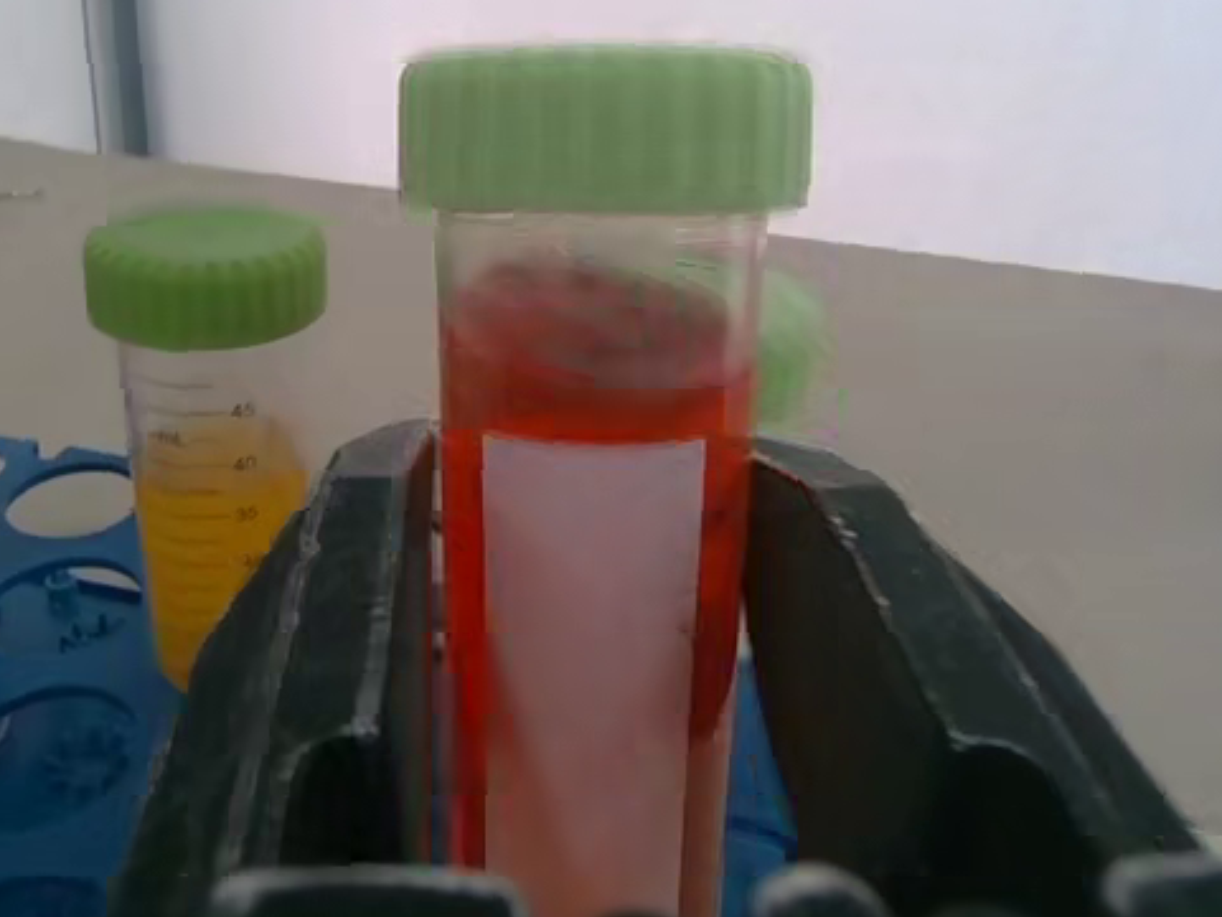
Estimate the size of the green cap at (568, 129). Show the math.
Actual span ≈ 3.2 cm
Edges: (400, 129), (809, 129)
Span in the image = 809 − 400 = 409 px
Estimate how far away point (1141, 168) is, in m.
0.727
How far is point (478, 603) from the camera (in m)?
0.086
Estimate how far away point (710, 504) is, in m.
0.083
